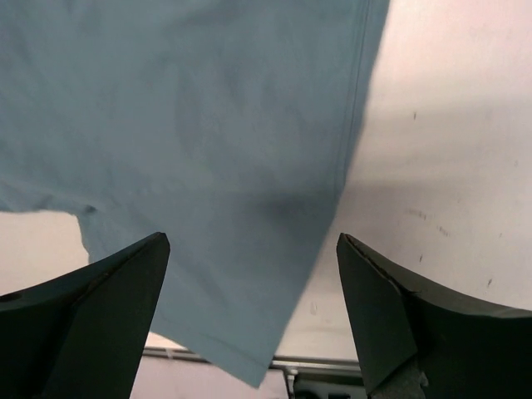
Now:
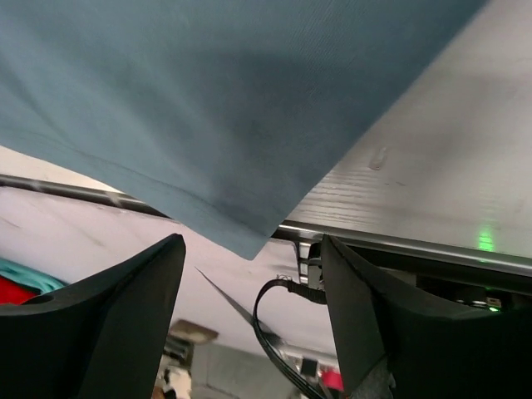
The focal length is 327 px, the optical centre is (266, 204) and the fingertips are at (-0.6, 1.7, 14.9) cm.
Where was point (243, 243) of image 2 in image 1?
[251, 374]
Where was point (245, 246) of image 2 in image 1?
[253, 376]
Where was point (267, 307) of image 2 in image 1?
out of view
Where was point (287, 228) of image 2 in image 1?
[277, 364]
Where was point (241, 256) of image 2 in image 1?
[251, 385]
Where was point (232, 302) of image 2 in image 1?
out of view
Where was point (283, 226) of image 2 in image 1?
[275, 362]
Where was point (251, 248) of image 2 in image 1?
[256, 378]
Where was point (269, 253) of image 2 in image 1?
[269, 388]
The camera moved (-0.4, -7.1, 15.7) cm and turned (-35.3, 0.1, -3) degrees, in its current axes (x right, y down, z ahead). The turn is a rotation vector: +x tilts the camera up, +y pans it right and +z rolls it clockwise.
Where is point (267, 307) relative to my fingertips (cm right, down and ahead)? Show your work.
In image 1: out of view, so can't triangulate
Depth by eye ≈ 36.3 cm
Right of the camera = (x - centre x) · depth / focal length = (267 - 266) · 36.3 / 327 = 0.1 cm
Down from the camera = (y - centre y) · depth / focal length = (307 - 204) · 36.3 / 327 = 11.4 cm
From the fingertips = (right, down, depth) - fingertips = (0.1, 11.4, 36.3) - (-0.6, 1.7, 14.9) = (0.7, 9.7, 21.4) cm
Between the fingers? no
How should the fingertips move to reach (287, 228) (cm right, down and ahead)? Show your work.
In image 1: (277, 364)
Lens distortion: small
Corrected for the turn = (277, 364) rotated by (35.3, -0.1, 3) degrees = (273, 151)
Shift in y = 151 - 228 = -77 px
Pixels from centre = 151 - 204 = -53 px
Depth = (focal length · move down - pixels from centre · move ahead) / shift = (327 · (-7.1) - (-53) · 15.7) / (-77) = (-2321.7 - (-832.1)) / (-77) = -1489.6 / (-77) = 19.3 cm
Right of the camera = (x - centre x) · depth / focal length = (287 - 266) · 19.3 / 327 = 1.2 cm
Down from the camera = (y - centre y) · depth / focal length = (228 - 204) · 19.3 / 327 = 1.4 cm
From the fingertips = (right, down, depth) - fingertips = (1.2, 1.4, 19.3) - (-0.6, 1.7, 14.9) = (1.8, -0.3, 4.4) cm
Between the fingers? no
